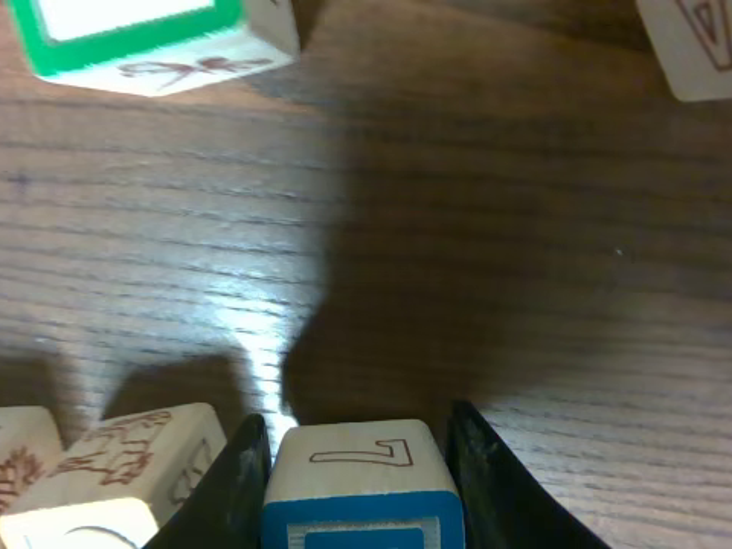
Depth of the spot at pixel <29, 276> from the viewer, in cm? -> 10.3
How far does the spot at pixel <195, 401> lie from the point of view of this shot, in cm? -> 10.8
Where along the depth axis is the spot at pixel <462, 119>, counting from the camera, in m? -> 0.088
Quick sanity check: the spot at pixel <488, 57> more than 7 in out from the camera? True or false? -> false
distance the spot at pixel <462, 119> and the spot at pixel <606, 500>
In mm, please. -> 85
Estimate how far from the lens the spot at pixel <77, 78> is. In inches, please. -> 2.5
